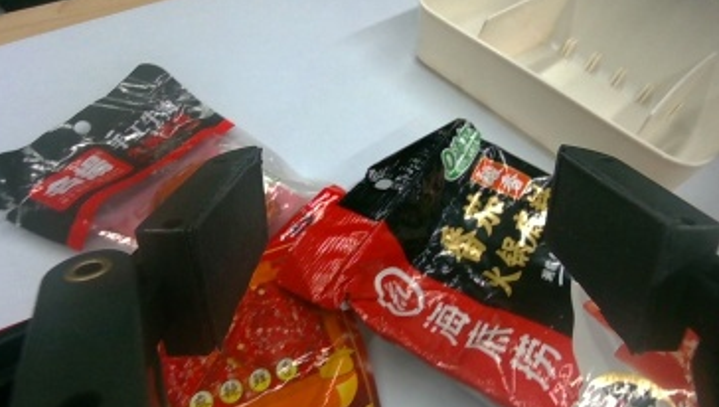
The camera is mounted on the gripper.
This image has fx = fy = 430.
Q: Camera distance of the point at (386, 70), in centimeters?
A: I'd estimate 33.9 cm.
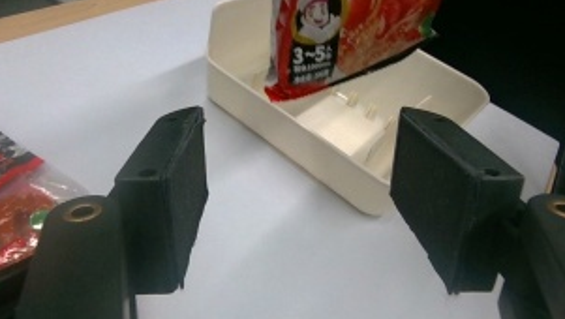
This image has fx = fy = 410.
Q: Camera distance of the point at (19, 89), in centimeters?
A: I'd estimate 35.8 cm.
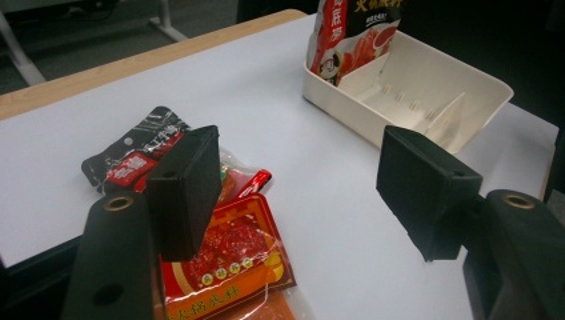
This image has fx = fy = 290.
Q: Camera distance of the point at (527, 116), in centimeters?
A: I'd estimate 49.3 cm.
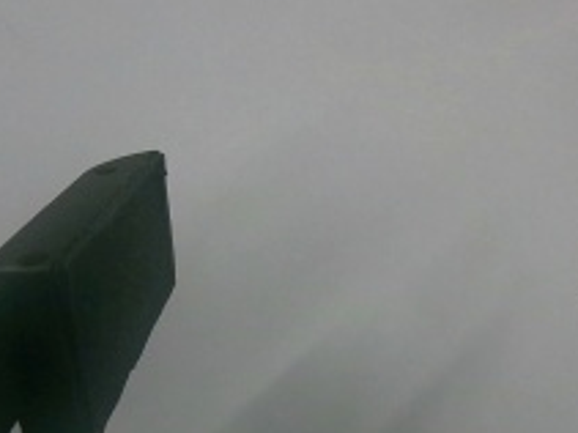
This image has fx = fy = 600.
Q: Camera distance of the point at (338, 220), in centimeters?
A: I'd estimate 15.8 cm.
